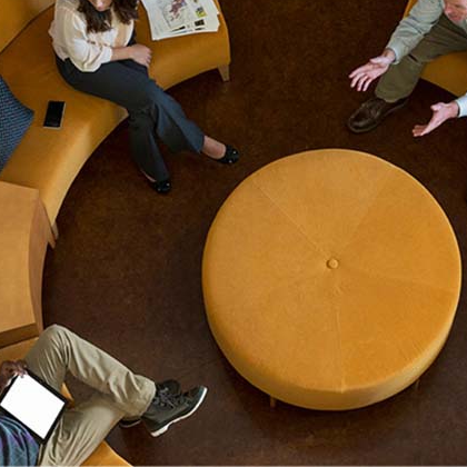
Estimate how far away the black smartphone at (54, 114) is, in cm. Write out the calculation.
Opposite edges: (57, 100), (51, 128)
True size parallel to the image plane ≈ 14.1 cm
Size in the image = sqrt((57 - 51)^2 + (128 - 100)^2) = 29 px
Focal length ≈ 950 px
Depth = focal length * true size / size in the image = 950 * 14.1 / 29 = 461.9 cm
